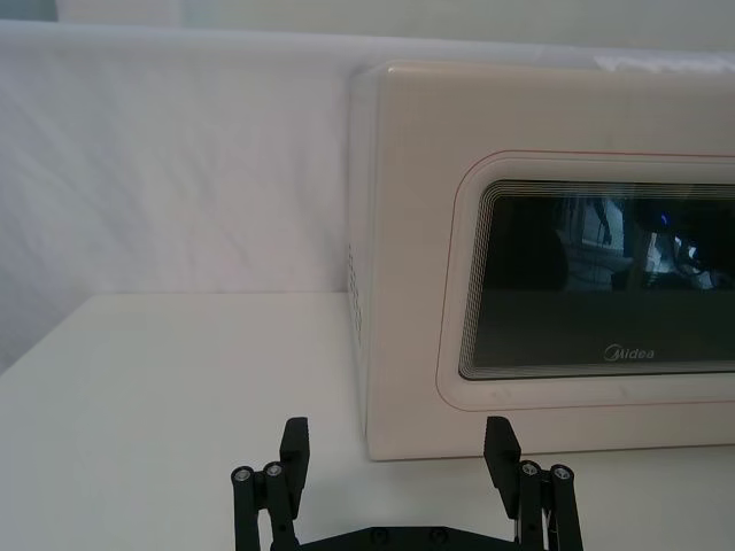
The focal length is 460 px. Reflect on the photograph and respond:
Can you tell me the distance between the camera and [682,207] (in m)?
0.251

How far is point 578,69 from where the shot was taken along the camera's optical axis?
8.60 inches

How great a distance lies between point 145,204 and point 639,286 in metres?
0.483

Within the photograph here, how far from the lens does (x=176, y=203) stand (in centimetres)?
51.0

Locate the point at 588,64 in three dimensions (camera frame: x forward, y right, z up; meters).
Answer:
(0.505, 0.243, 0.236)

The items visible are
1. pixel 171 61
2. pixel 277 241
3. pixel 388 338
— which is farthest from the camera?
pixel 277 241

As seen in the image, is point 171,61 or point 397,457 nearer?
point 397,457

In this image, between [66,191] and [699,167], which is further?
[66,191]

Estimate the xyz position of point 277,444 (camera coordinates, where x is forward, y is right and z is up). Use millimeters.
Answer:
(336, -70, -126)

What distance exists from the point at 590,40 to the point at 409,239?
0.550m

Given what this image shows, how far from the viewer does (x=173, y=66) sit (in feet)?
1.486

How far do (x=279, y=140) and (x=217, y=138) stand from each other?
6.6 centimetres

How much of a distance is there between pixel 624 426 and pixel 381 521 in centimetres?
17.8

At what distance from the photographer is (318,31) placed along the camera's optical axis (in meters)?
0.542

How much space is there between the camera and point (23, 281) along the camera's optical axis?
20.50 inches

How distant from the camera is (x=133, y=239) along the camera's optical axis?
0.520m

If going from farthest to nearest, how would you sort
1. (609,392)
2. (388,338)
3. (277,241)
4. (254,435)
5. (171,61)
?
1. (277,241)
2. (171,61)
3. (254,435)
4. (609,392)
5. (388,338)

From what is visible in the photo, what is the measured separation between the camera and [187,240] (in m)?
0.529

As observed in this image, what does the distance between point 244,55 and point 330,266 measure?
9.90 inches

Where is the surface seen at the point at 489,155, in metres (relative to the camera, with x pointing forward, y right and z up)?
(0.225, 0.059, 0.059)

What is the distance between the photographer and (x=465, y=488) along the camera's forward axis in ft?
0.996

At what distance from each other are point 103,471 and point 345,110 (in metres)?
0.393

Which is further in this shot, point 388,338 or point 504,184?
point 388,338
